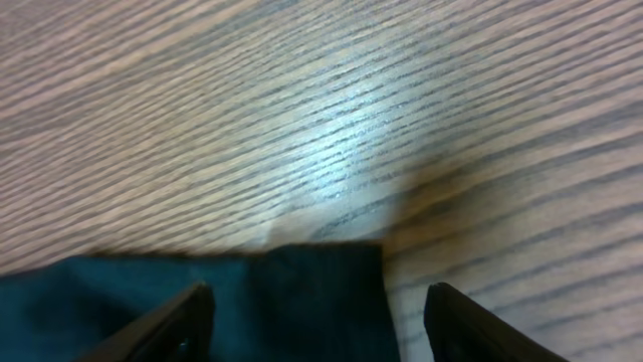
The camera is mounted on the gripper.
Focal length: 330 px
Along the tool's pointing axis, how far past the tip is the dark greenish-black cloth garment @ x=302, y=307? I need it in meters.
0.024

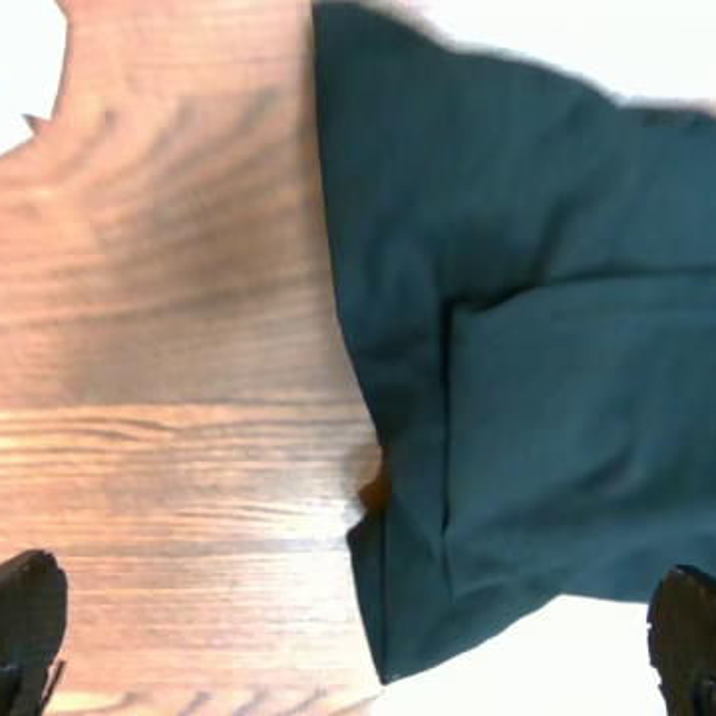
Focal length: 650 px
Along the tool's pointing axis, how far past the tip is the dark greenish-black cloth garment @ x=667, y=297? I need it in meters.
0.166

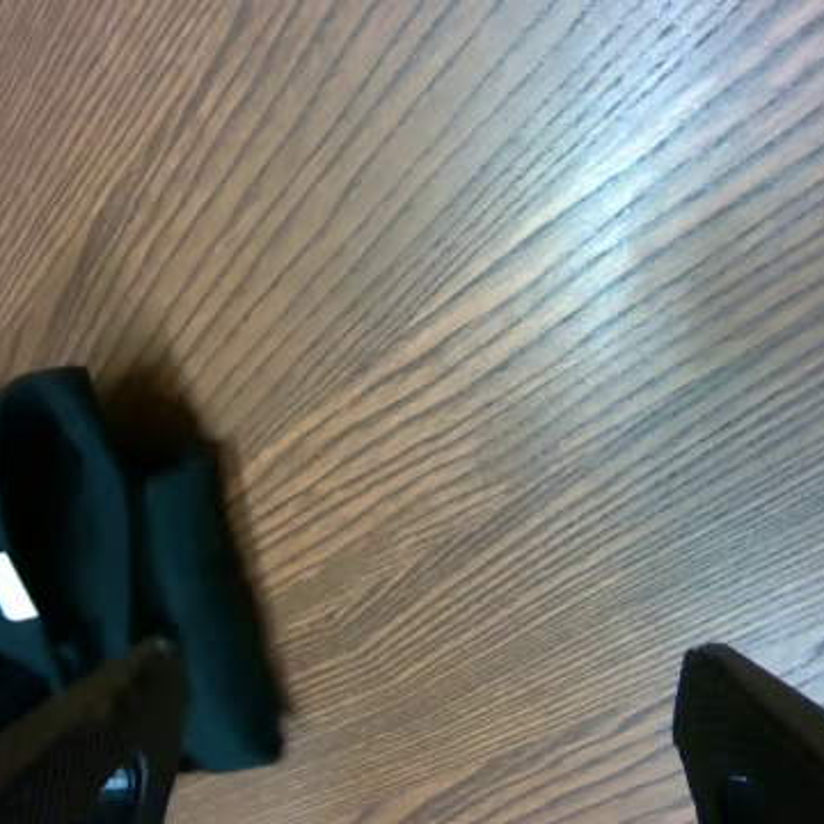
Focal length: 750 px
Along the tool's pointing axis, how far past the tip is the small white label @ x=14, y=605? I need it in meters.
0.171

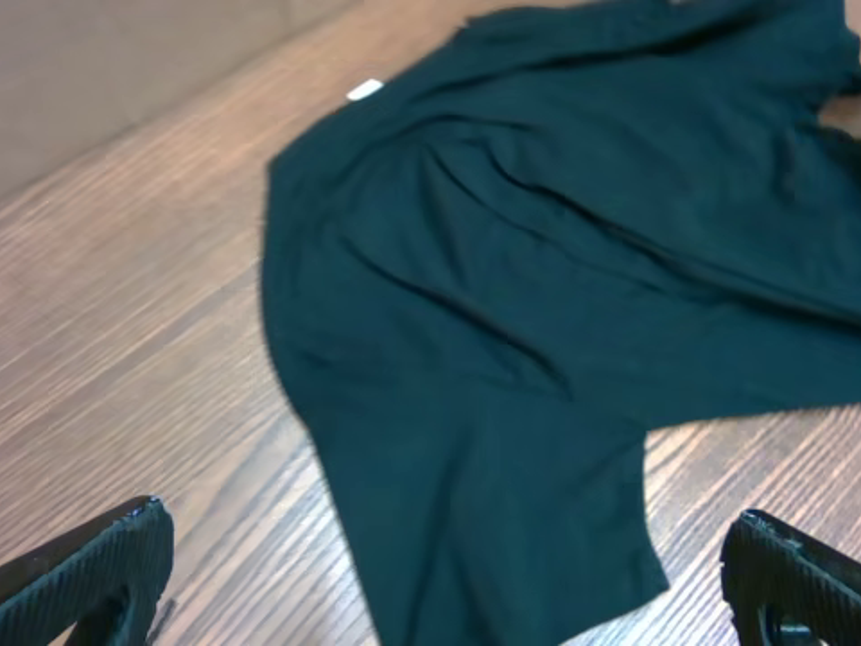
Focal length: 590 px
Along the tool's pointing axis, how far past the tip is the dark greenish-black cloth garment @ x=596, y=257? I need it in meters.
0.282

